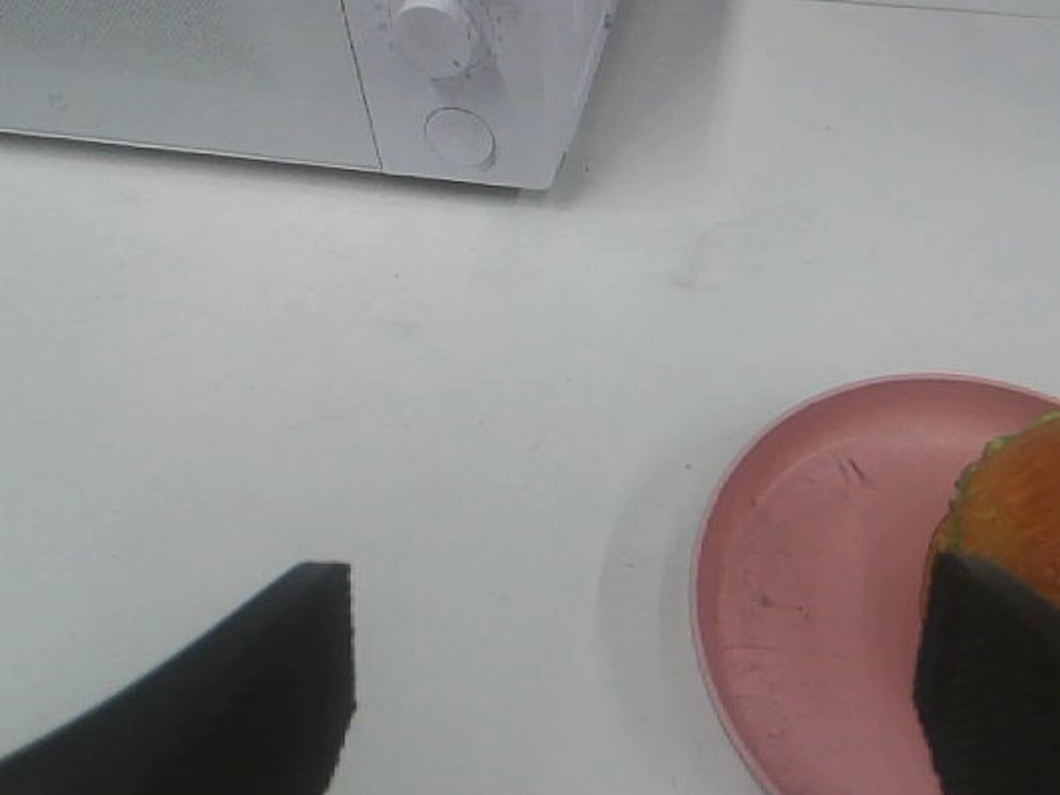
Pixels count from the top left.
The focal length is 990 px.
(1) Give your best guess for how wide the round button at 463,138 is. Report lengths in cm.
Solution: 3.5
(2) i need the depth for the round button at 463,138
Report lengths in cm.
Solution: 50.3
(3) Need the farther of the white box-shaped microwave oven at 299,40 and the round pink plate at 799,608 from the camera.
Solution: white box-shaped microwave oven
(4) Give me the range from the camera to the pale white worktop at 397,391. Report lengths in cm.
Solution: 45.4
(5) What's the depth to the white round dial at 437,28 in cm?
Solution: 43.9
